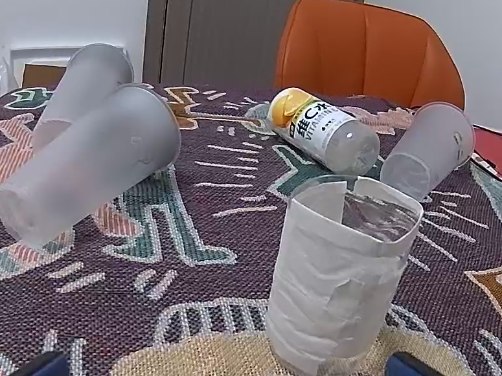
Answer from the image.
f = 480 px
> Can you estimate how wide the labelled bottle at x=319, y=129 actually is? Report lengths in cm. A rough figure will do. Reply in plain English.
I'd put it at 6 cm.
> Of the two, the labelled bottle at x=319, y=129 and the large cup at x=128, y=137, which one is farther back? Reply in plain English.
Probably the labelled bottle.
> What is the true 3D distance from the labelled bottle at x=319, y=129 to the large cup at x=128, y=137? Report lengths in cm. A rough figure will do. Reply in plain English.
Somewhere around 21 cm.
